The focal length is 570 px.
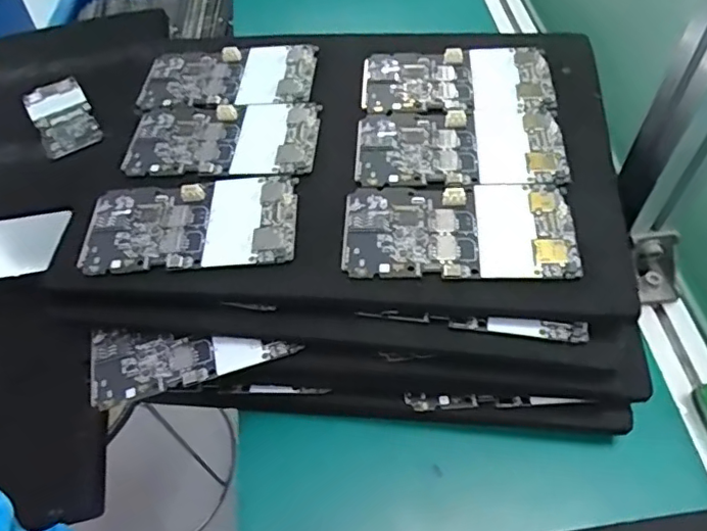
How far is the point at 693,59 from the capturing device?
323mm

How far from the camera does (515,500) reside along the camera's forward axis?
37.8cm

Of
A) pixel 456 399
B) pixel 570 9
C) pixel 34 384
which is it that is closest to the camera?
pixel 456 399

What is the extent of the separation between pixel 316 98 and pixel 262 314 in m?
0.17

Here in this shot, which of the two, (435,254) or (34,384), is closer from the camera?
(435,254)

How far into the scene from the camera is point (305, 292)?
329mm

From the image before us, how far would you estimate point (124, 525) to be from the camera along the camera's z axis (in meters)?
1.12

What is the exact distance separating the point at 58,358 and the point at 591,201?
1.650ft

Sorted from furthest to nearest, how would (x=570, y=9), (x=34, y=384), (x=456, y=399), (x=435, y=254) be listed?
1. (x=570, y=9)
2. (x=34, y=384)
3. (x=456, y=399)
4. (x=435, y=254)

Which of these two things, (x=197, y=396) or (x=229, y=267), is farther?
(x=197, y=396)

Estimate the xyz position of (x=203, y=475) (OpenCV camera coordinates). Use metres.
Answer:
(-0.304, 0.427, 1.163)

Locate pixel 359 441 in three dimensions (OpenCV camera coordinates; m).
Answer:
(0.004, 0.119, 0.386)

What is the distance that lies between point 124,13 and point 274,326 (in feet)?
2.04

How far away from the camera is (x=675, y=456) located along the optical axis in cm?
38.9

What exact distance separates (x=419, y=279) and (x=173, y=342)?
0.16 meters

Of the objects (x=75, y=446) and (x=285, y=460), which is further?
(x=75, y=446)

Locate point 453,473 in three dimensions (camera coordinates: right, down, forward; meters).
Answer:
(0.066, 0.137, 0.378)

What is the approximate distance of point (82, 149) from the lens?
647mm

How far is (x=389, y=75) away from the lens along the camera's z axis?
417 millimetres

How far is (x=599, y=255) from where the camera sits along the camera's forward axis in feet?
1.05

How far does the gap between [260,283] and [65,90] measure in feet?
1.64

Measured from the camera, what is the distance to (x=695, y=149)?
356 millimetres

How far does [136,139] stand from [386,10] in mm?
552
